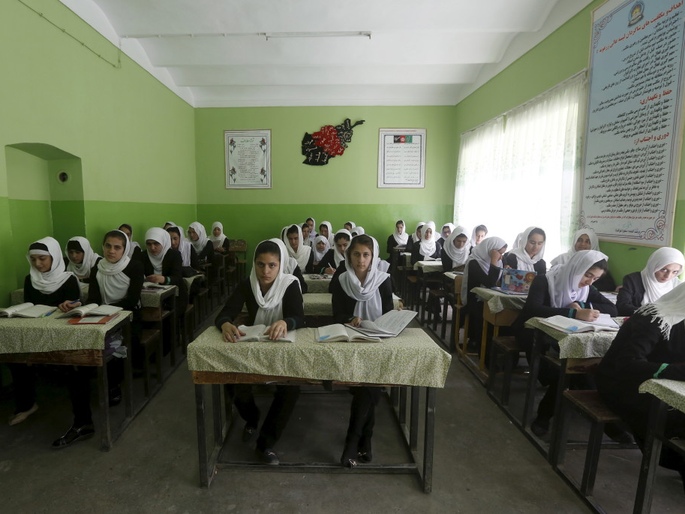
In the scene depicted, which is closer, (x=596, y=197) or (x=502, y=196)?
(x=596, y=197)

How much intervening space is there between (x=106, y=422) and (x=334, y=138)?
6.66 m

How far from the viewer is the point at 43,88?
345 centimetres

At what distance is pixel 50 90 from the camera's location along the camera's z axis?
3.56 meters

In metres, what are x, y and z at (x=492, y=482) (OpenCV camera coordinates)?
(0.79, 1.19, 2.00)

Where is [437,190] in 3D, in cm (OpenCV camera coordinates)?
(200, -139, 795)

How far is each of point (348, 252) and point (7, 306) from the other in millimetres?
2861

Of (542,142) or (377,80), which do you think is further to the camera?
(377,80)

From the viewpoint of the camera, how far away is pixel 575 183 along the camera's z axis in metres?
3.83

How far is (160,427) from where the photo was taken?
245cm

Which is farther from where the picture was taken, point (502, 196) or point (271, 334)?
point (502, 196)

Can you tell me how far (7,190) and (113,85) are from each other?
234 centimetres

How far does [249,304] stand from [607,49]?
3.84 meters

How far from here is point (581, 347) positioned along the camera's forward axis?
2013 millimetres

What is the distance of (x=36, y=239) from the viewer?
3798 mm

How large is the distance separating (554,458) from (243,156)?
7326 mm

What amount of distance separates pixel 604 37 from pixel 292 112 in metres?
5.54

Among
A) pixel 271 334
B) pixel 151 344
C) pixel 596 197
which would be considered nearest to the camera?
pixel 271 334

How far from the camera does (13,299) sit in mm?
2955

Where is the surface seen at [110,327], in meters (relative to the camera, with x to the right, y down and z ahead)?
(-1.29, 0.39, 2.07)

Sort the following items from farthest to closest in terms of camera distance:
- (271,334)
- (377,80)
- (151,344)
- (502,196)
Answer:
(377,80) > (502,196) > (151,344) > (271,334)

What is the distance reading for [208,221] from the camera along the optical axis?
790 centimetres

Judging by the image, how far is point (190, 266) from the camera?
16.3 feet
